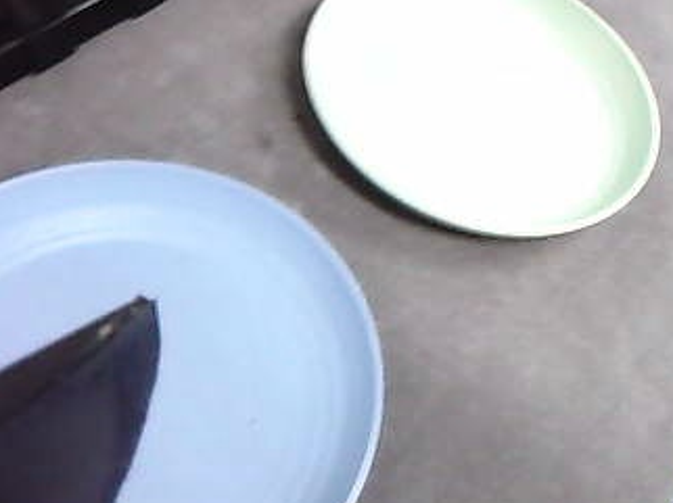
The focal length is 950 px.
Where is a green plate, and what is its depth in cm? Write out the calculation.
Pixel: (481, 94)
Opposite edges: (312, 13), (646, 181)
Span in the image = sqrt((646 - 312)^2 + (181 - 13)^2) = 374 px
Real span: about 20.2 cm
Depth = focal length * real span / span in the image = 950 * 20.2 / 374 = 51.3 cm
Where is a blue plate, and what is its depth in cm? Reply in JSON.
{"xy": [245, 382], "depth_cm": 39.4}
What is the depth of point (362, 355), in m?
0.397
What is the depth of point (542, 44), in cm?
58.2
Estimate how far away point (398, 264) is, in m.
0.453
